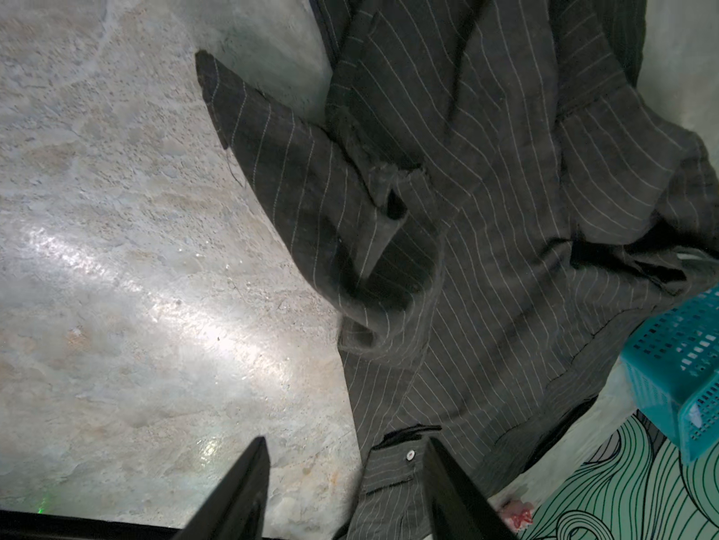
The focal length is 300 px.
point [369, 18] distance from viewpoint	17 cm
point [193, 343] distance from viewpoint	20 cm
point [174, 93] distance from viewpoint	15 cm
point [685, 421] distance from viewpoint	44 cm
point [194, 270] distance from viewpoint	19 cm
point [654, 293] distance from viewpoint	35 cm
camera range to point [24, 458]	19 cm
